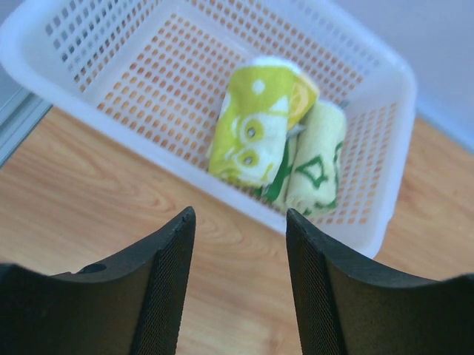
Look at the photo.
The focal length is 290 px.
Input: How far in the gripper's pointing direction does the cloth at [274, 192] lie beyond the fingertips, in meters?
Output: 0.115 meters in the pointing direction.
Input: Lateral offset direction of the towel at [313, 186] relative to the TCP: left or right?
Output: For the towel at [313, 186], it's right.
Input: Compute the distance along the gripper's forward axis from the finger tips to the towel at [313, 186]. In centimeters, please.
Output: 10.9 centimeters forward.
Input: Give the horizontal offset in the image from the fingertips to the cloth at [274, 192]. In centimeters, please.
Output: Maybe 3.6 centimeters to the right.
